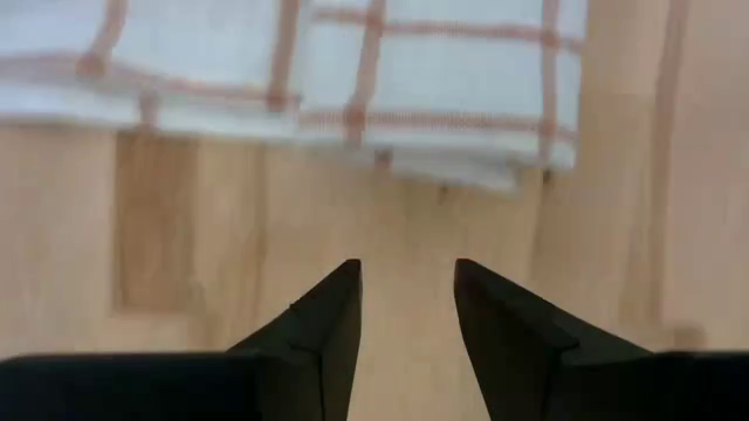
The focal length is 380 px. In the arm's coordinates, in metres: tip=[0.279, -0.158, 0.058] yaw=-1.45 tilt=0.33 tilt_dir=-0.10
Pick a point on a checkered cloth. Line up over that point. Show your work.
Checkered cloth: pixel (425, 85)
Where the gripper would land: (390, 253)
Gap right in the picture ≈ 0.014 m
Gap up in the picture ≈ 0.071 m
Picture right, in the arm's axes = (cos(yaw), sin(yaw)) = (cos(-1.45), sin(-1.45)) = (0.121, -0.993)
Picture up, in the arm's axes = (-sin(yaw), cos(yaw)) = (0.993, 0.121)
Move = gap right × picture right + gap up × picture up = 0.014 × (0.121, -0.993) + 0.071 × (0.993, 0.121) = (0.072, -0.005) m
New position = tip + move = (0.279, -0.158) + (0.072, -0.005) = (0.351, -0.163) m
Distance to move = √(0.072² + (-0.005)²) = 0.072 m
Lined up to begin with (within 0.02 m)? 0.072 ≥ 0.02, so no
